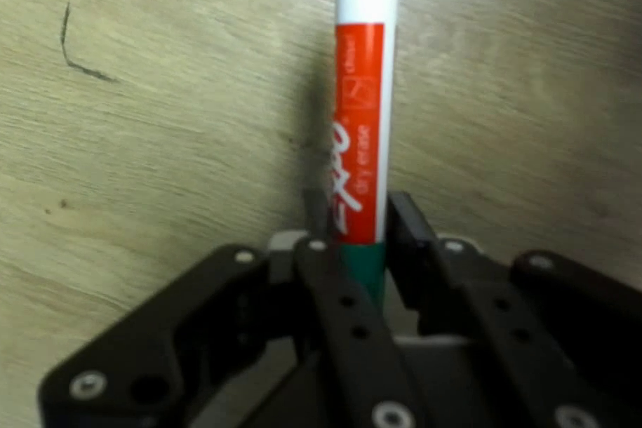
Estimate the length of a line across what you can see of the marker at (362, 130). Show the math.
Actual span ~ 1.7 cm
Opposite edges: (331, 129), (389, 131)
Span in the image = sqrt((389 - 331)**2 + (131 - 129)**2) = 58 px
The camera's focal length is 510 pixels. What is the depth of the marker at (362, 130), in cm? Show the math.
Depth = focal length * actual span / span in the image = 510 * 1.7 / 58 = 14.9 cm
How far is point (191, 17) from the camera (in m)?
0.23
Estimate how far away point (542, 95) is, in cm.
21.8
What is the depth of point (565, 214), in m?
0.23
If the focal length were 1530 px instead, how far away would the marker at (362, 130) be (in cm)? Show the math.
Depth = focal length * actual span / span in the image = 1530 * 1.7 / 58 = 44.8 cm
